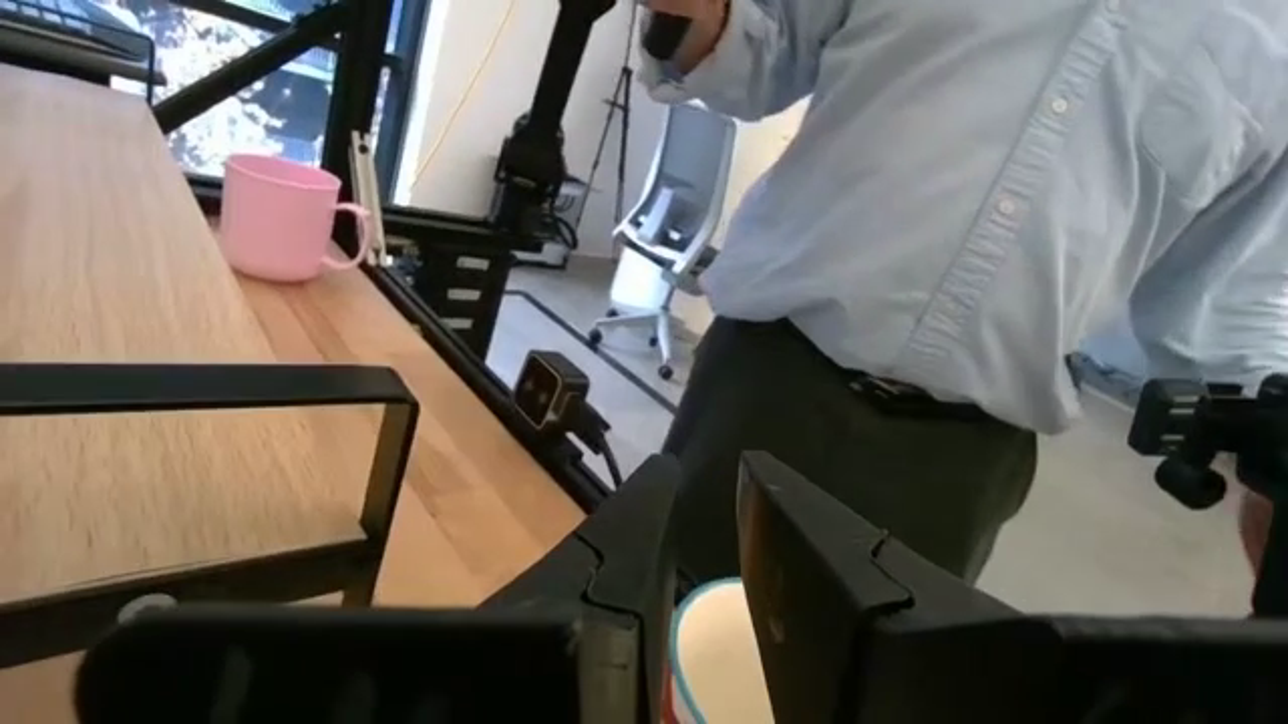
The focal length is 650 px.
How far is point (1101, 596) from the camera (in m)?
2.385
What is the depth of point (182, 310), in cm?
18.0
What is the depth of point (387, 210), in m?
0.799
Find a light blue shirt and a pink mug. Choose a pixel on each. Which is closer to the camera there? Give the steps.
Light blue shirt: pixel (1027, 182), depth ~ 41.9 cm
Pink mug: pixel (278, 192), depth ~ 53.7 cm
Comparison: 41.9 < 53.7
Closer to the camera: light blue shirt
